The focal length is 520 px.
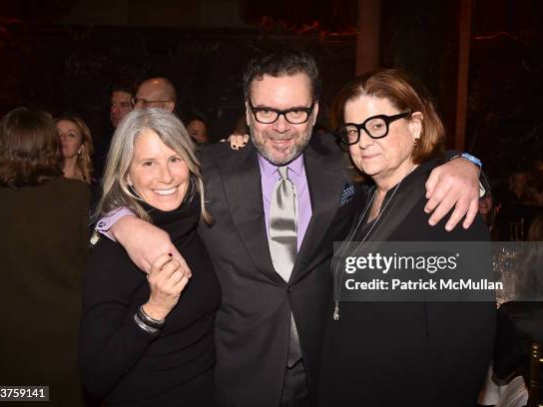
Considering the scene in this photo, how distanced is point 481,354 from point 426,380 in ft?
0.55

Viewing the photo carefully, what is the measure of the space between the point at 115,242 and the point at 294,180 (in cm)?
73

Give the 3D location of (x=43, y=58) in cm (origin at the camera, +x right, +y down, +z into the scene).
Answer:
(-281, -179, 644)

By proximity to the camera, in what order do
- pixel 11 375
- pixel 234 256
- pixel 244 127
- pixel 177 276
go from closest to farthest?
pixel 177 276, pixel 234 256, pixel 11 375, pixel 244 127

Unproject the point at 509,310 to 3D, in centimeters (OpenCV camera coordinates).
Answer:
(106, 48, 230)

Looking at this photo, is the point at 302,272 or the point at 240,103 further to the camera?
the point at 240,103

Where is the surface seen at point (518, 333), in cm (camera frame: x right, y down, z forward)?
(110, 58, 229)

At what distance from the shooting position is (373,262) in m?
1.56

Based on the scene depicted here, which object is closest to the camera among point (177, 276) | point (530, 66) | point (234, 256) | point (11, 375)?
point (177, 276)

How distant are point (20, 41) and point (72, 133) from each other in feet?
11.5

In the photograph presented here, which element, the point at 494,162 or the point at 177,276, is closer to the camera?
the point at 177,276

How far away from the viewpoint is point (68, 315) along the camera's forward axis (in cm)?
237

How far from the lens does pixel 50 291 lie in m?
2.34

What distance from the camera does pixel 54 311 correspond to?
2345mm

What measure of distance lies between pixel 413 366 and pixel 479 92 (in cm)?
551

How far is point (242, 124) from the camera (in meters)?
4.23

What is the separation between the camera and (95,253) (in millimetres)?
1493

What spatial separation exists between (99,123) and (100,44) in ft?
3.14

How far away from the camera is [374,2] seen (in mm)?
6378

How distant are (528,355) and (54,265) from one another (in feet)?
6.95

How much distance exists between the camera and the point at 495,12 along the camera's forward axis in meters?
5.69

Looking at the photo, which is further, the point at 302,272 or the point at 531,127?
the point at 531,127

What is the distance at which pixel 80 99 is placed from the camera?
6.48m
